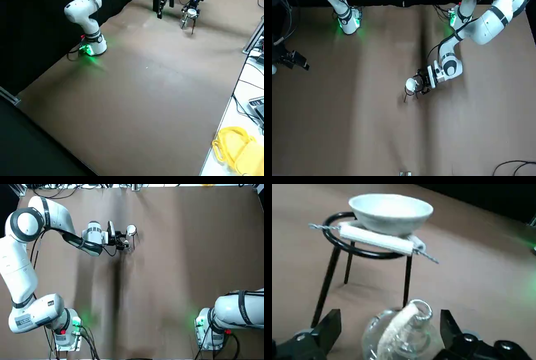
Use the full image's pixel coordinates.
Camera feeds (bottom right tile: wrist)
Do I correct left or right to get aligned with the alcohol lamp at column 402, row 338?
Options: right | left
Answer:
right
